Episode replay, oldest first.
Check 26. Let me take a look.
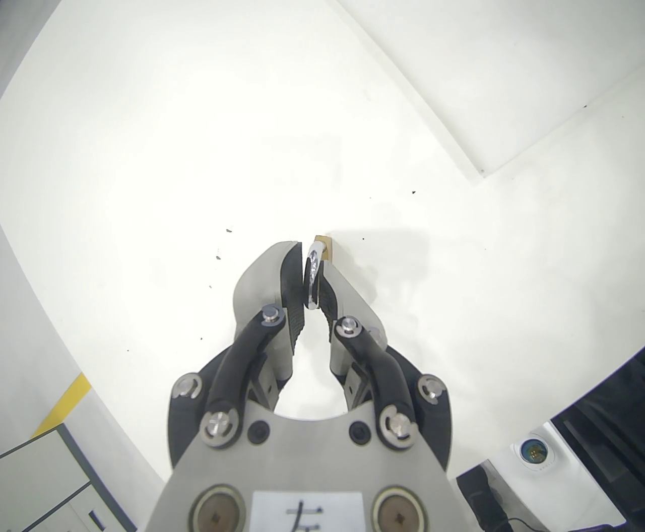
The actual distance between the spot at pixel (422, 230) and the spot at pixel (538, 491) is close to 673 mm.
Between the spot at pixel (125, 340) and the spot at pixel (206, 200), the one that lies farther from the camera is the spot at pixel (125, 340).
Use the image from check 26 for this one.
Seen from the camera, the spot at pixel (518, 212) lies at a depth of 145 mm.
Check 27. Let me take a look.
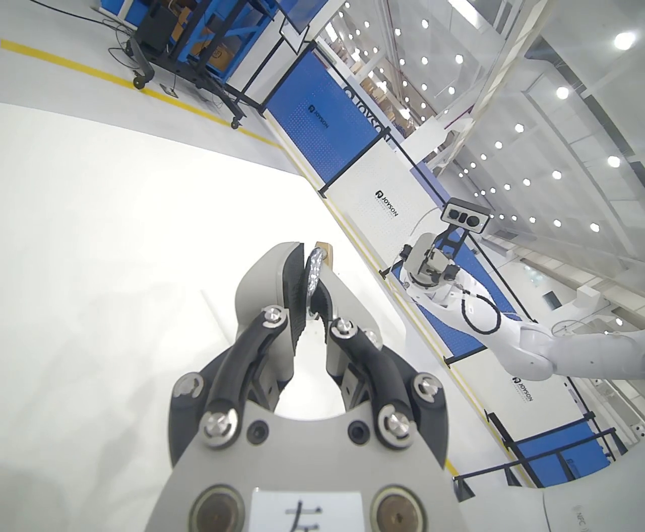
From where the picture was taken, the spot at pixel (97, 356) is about 160 mm away.
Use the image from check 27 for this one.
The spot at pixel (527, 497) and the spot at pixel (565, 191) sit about 6178 mm from each other.
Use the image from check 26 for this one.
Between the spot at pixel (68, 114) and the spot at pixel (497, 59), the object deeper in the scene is the spot at pixel (68, 114).
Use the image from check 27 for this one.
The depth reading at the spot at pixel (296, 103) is 3123 mm.
